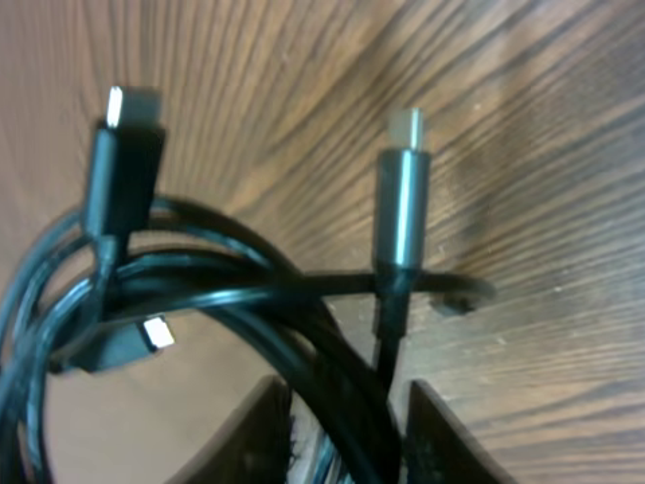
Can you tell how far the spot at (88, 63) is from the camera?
10.1 in.

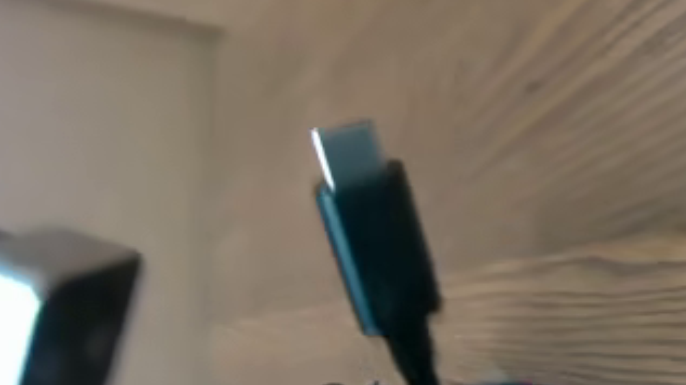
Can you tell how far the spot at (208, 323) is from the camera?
36.3 in.

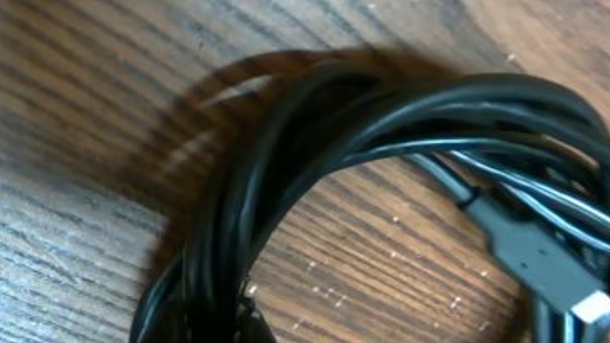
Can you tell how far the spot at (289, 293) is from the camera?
5.0 in.

